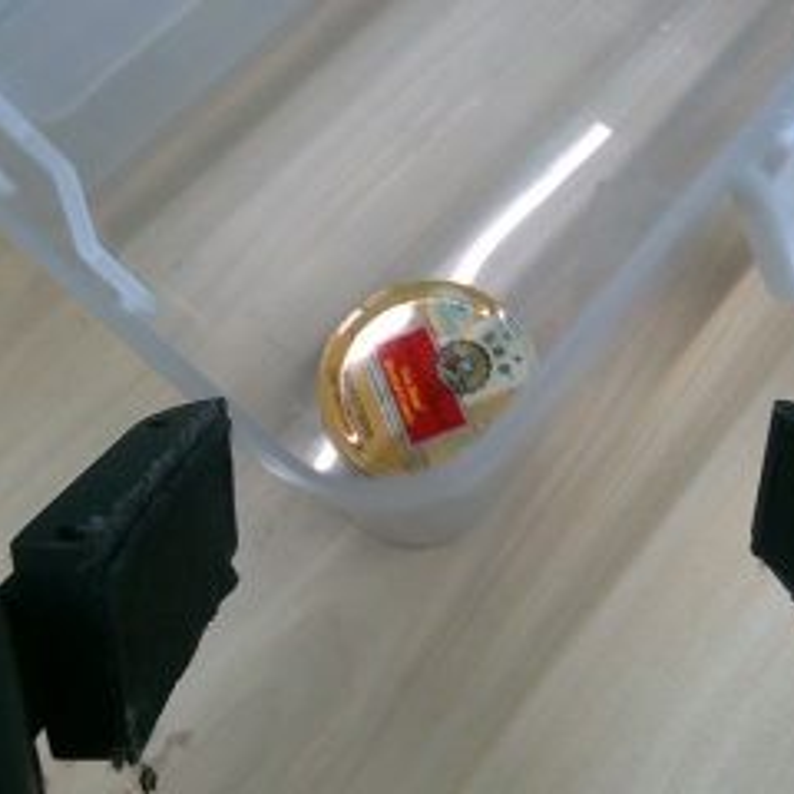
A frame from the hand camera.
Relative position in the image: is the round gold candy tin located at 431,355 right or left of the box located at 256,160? right
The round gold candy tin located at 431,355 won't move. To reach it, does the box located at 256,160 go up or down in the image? down
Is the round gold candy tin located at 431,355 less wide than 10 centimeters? yes
